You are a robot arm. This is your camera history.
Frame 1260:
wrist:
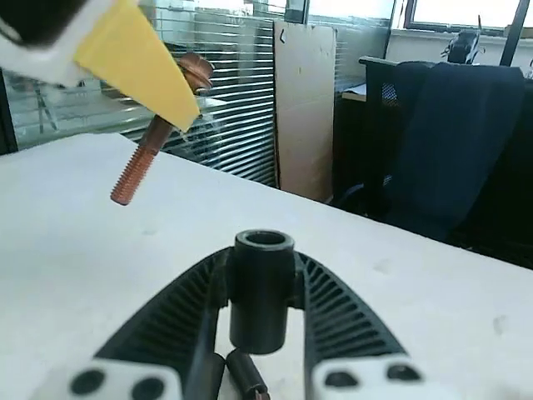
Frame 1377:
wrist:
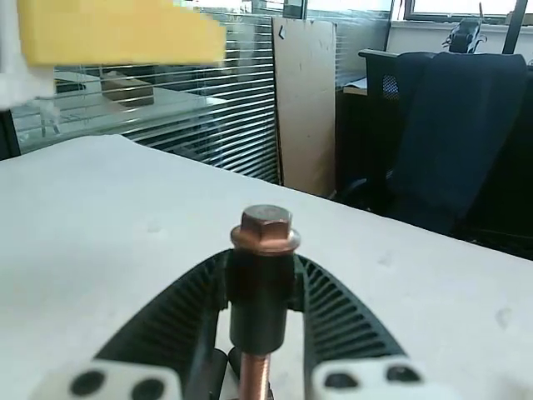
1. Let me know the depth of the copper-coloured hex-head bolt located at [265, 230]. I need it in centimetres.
11.3 centimetres
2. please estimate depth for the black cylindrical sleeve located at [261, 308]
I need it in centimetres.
12.0 centimetres
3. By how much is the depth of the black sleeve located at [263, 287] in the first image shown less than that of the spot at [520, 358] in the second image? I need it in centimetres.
17.8 centimetres
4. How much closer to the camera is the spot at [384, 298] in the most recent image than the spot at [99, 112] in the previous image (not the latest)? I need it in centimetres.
66.5 centimetres
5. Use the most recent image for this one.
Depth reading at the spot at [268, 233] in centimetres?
11.3 centimetres
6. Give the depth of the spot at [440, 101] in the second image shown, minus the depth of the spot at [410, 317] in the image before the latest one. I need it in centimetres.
27.7 centimetres
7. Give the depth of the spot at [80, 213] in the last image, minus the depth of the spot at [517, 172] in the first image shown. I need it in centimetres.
-17.7 centimetres
